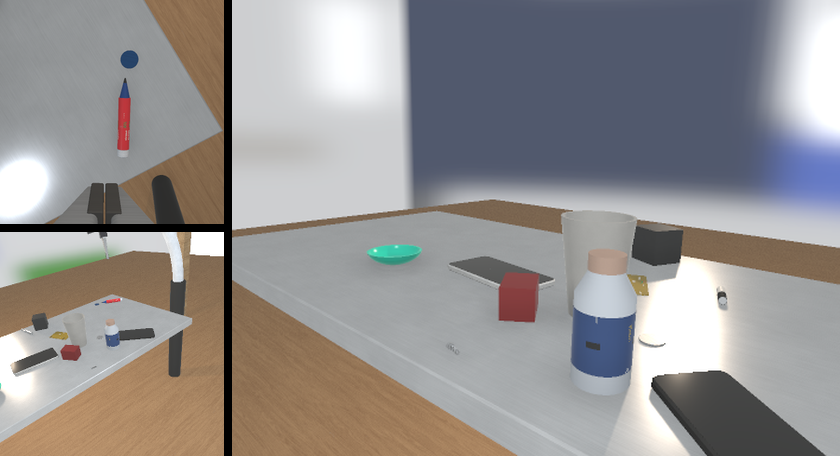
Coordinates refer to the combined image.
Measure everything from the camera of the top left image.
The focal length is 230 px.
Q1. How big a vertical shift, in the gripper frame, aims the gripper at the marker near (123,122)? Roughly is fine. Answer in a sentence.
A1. That's 16 mm up, gripper frame.

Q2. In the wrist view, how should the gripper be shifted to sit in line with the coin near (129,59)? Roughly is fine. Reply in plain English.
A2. Needs 34 mm right and 105 mm up to point at the coin near (129,59).

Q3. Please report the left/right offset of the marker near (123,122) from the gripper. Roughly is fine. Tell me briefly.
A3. Close to 27 mm right.

